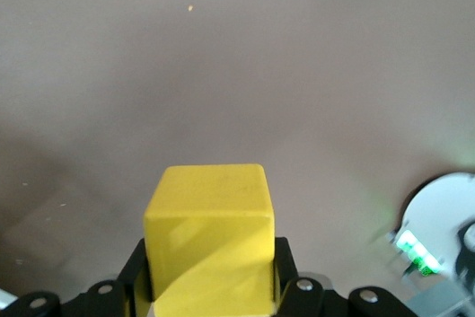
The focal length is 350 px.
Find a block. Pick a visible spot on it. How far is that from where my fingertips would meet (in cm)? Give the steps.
Where the fingertips would meet: pixel (213, 254), depth ≈ 16.4 cm
Block: pixel (210, 242), depth ≈ 13.2 cm
Forward = object depth − fingertip depth = 13.2 − 16.4 = -3.2 cm
Right of the fingertips ≈ 0.1 cm
Down from the fingertips ≈ -1.7 cm
Total distance = √(forward² + right² + down²) = √((-3.2)² + 0.1² + (-1.7)²) = 3.6 cm
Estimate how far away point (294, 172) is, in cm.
51.2
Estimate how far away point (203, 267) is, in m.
0.13
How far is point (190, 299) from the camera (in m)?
0.14
